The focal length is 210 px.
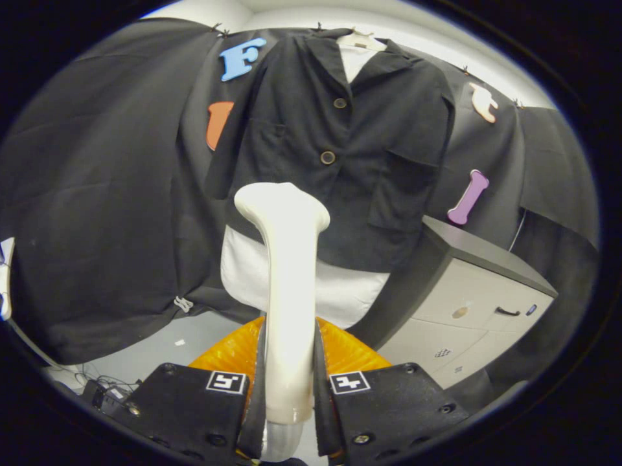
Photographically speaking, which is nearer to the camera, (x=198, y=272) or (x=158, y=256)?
(x=158, y=256)

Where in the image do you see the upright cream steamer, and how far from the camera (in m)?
[287, 285], 0.127 m

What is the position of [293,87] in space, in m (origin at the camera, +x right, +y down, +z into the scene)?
(-0.025, -0.337, 0.327)

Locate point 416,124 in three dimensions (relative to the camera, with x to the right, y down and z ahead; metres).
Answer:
(0.207, -0.240, 0.321)

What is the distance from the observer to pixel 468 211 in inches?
32.93

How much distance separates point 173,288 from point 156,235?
497 millimetres

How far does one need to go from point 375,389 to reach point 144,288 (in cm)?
140.2

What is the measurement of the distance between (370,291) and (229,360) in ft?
1.17

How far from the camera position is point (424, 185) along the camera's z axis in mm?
351

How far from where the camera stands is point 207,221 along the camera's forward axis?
3.743 feet

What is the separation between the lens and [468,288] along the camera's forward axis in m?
0.29

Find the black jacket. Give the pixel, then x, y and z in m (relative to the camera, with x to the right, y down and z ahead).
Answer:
[340,161], at (0.053, -0.142, 0.347)

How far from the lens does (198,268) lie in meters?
1.29

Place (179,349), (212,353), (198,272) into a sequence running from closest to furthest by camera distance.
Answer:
(212,353), (179,349), (198,272)

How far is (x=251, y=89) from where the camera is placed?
361mm

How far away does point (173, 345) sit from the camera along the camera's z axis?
34.14 inches

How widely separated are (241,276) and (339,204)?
0.875 feet

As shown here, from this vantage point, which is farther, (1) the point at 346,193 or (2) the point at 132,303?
(2) the point at 132,303

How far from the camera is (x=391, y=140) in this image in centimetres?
33.4
